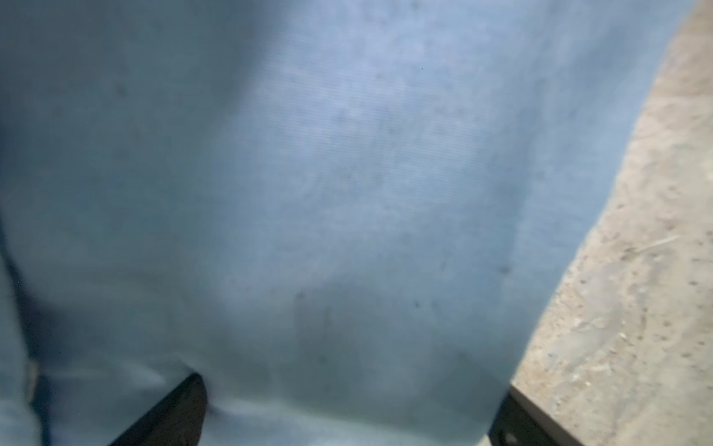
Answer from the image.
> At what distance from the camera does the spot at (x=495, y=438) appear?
~8.9 cm.
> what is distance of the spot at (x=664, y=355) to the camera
~11.0 cm.
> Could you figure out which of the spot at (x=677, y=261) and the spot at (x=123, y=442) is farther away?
The spot at (x=677, y=261).
